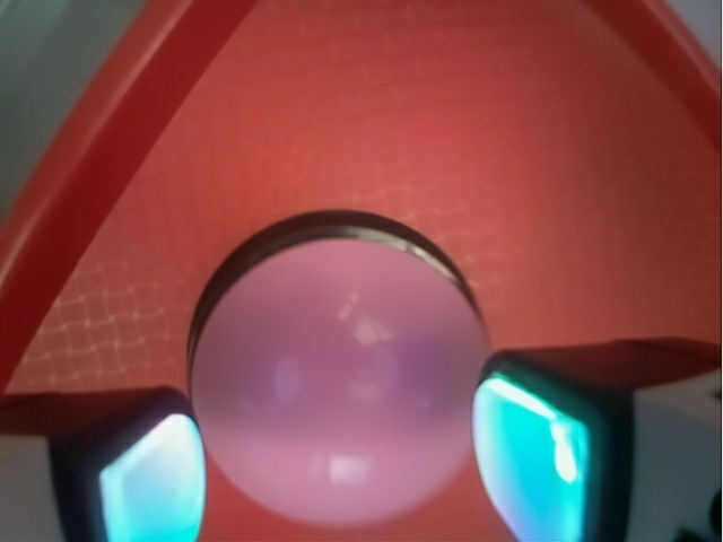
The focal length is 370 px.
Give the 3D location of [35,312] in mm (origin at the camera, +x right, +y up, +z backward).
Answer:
(-97, -11, -110)

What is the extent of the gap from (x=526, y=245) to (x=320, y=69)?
89 mm

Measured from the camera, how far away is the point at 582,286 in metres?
0.127

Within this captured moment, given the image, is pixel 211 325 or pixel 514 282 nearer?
pixel 211 325

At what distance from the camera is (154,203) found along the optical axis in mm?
114

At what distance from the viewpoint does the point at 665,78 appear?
0.404ft

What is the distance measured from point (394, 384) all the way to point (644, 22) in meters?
0.151

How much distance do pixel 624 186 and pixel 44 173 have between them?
7.24 inches

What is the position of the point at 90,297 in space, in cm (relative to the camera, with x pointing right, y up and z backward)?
(-8.1, -0.7, -11.5)

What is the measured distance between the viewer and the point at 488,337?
0.126 metres

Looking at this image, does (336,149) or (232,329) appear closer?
(232,329)

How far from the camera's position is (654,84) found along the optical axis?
0.407 feet

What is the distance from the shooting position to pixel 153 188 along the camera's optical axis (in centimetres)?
11.4

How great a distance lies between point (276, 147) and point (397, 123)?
3.9 centimetres

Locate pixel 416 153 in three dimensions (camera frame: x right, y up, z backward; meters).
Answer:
(0.023, 0.040, -0.119)

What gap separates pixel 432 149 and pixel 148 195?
0.298ft

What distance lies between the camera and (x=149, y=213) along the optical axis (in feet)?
0.375

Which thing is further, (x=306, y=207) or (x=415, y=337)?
(x=306, y=207)

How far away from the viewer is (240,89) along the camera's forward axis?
113 millimetres

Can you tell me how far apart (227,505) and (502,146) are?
152mm

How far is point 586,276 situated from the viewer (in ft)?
0.418
